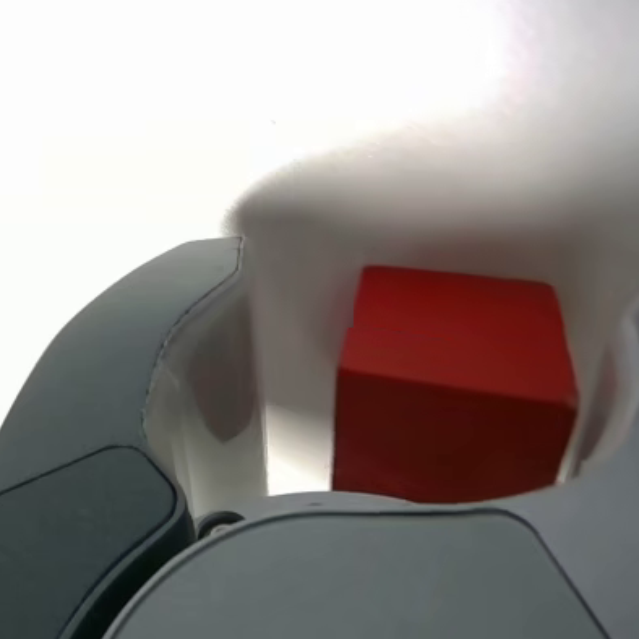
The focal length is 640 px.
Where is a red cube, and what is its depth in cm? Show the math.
Position in the image: (456, 394)
Endpoints: (337, 377), (576, 402)
Size in pixels = √((576 − 337)² + (402 − 377)²) = 240 px
Physical size ≈ 3.9 cm
Depth = focal length × physical size ÷ size in pixels = 640 × 3.9 ÷ 240 = 10.4 cm
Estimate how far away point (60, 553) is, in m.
0.07
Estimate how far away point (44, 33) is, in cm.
13.7
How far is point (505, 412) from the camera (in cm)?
10.5
